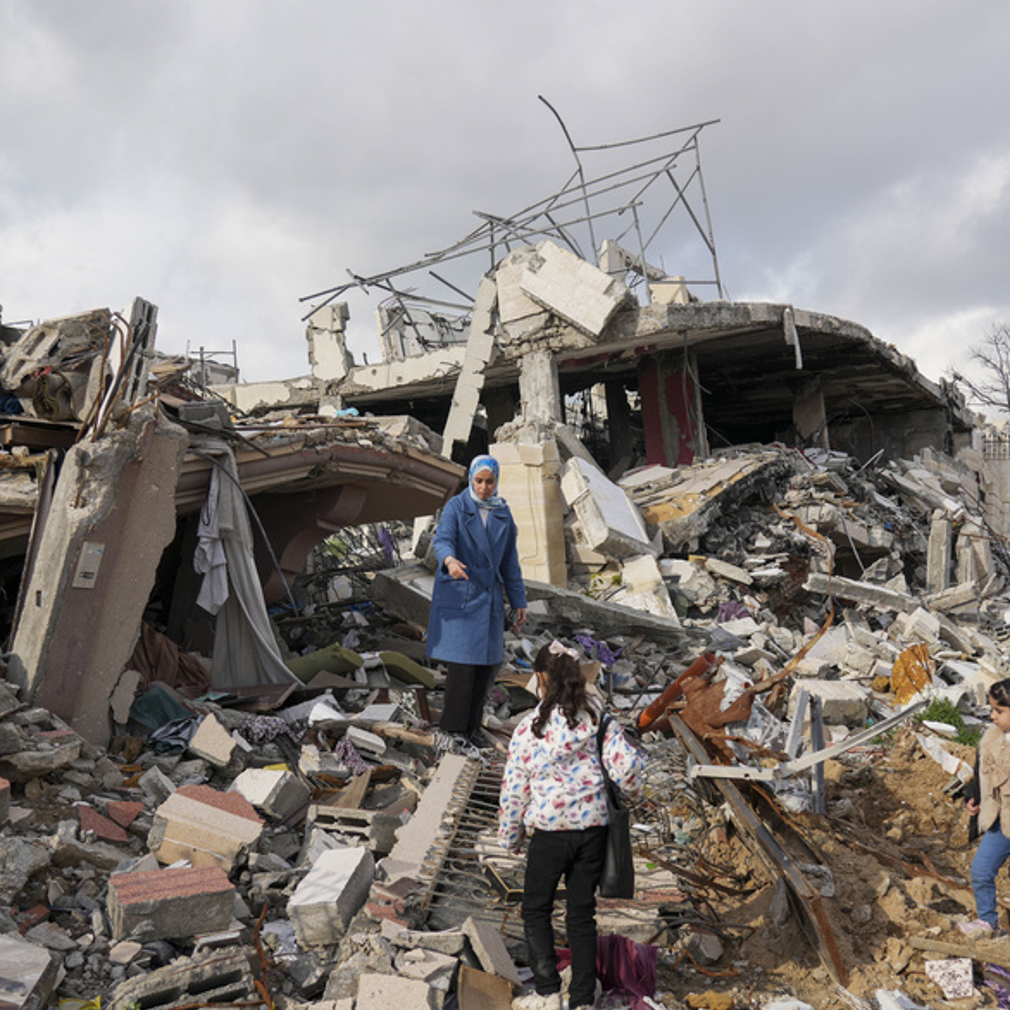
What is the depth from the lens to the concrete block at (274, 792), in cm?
455.5
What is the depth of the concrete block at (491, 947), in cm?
347.3
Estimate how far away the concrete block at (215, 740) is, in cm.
509.4
